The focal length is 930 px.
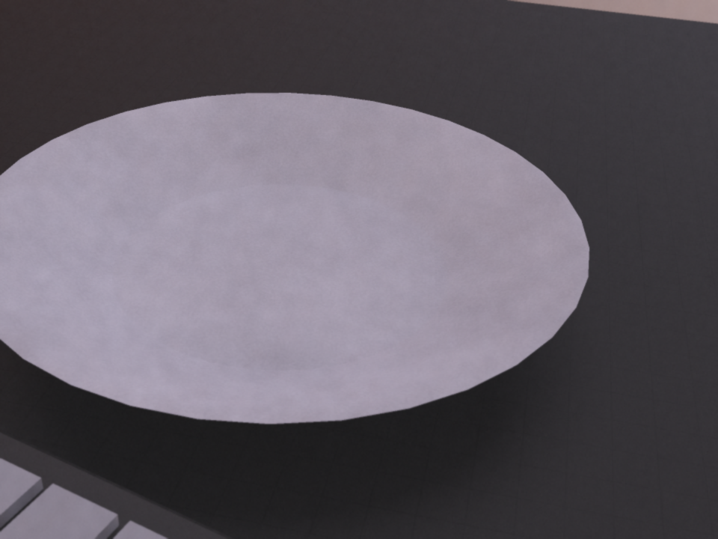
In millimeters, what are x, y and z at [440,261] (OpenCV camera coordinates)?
(24, -2, 281)

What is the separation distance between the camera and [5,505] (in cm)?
17.9

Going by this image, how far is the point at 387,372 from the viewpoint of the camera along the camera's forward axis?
0.23 meters

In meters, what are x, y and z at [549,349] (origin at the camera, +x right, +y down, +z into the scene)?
(0.052, 0.022, 0.254)

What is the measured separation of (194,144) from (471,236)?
10.2cm

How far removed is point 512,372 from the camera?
24.6 centimetres

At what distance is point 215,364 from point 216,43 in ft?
0.79

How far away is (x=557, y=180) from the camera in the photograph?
337mm

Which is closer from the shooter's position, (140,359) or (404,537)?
(404,537)

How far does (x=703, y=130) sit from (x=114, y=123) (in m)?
0.23

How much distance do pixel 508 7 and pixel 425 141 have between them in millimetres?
213

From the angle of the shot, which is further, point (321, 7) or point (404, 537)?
point (321, 7)

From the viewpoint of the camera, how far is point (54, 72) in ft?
1.30

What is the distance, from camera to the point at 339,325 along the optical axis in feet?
0.83

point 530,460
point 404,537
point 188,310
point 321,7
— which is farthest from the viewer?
point 321,7

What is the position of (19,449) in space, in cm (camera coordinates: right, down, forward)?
(-7.1, 3.8, 19.5)

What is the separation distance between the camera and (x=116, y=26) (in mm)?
448

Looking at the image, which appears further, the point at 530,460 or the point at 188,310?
the point at 188,310

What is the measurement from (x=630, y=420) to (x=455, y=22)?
0.963 ft

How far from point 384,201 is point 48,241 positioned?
107 mm

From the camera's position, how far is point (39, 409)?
8.88 inches

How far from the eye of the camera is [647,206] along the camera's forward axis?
12.77 inches

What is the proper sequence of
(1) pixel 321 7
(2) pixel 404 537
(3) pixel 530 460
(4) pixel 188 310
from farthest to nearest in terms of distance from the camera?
(1) pixel 321 7, (4) pixel 188 310, (3) pixel 530 460, (2) pixel 404 537
